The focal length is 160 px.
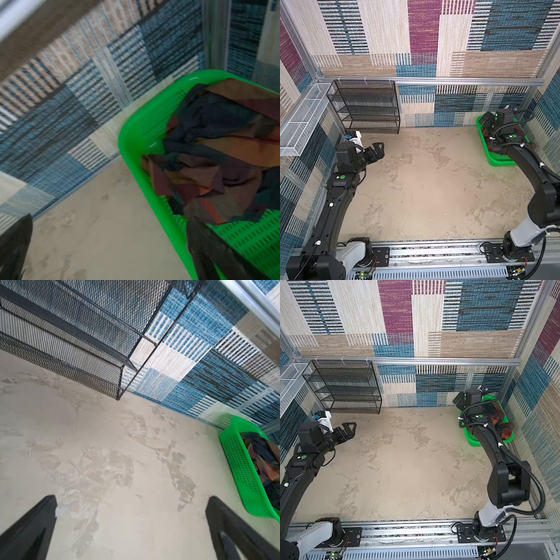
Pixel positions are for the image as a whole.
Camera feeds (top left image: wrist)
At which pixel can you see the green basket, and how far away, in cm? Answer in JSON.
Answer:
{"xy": [130, 135], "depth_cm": 36.8}

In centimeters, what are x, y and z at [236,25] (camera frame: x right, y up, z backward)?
(18.0, 20.7, -34.4)

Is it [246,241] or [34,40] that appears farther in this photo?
[246,241]

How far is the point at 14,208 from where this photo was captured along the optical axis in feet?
1.348

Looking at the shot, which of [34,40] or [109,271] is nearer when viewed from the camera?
[34,40]

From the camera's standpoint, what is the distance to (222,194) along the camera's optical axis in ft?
0.948

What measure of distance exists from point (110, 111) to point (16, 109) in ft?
0.663

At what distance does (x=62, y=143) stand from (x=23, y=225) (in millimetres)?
320

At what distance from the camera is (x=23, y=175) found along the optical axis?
36.1cm

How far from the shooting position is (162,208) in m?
0.272

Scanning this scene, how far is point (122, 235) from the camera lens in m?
0.351

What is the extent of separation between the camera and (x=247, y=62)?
0.377 meters

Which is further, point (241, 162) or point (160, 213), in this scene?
point (241, 162)

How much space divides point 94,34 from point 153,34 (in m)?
0.122

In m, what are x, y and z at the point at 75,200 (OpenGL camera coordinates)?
(-0.187, -0.164, -0.430)

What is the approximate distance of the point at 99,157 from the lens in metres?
0.459

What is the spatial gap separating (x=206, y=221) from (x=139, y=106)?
0.268m

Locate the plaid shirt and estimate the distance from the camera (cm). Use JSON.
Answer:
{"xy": [227, 150], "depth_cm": 30.7}

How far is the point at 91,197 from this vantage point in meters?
0.418
